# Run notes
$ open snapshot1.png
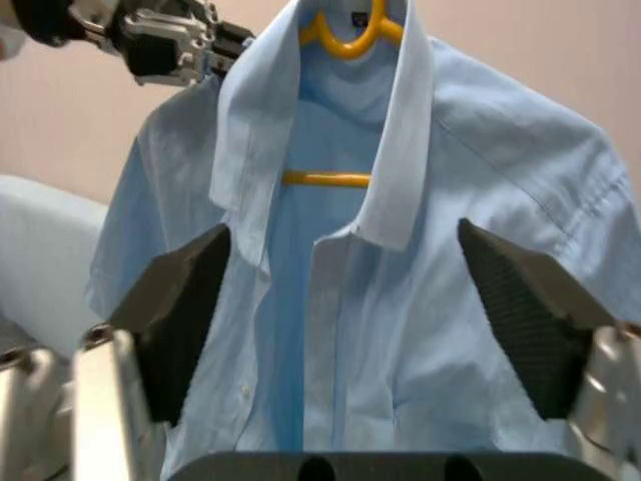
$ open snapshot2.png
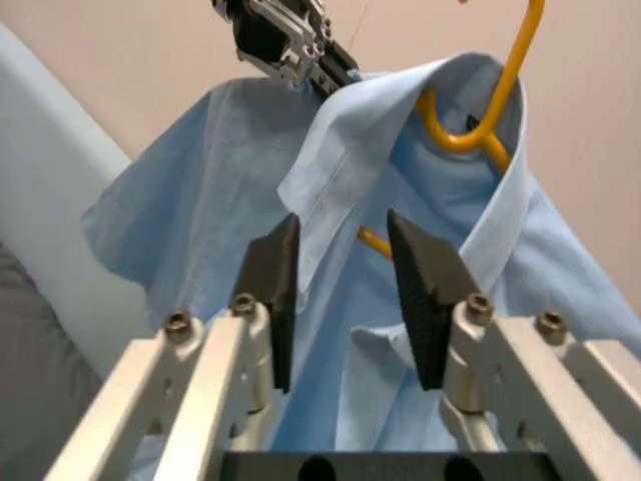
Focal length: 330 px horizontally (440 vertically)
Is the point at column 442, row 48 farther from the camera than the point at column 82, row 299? No
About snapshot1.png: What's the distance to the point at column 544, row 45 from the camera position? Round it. That's 54 cm.
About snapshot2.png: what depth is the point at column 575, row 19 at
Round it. About 55 cm from the camera.
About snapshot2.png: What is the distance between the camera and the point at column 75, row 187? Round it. Approximately 90 cm.
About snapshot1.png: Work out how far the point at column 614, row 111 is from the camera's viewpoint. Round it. Close to 53 cm.
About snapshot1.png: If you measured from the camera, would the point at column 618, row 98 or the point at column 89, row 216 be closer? the point at column 618, row 98
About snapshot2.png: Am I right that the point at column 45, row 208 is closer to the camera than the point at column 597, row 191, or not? No
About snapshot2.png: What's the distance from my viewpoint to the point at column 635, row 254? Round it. It's roughly 58 cm from the lens.
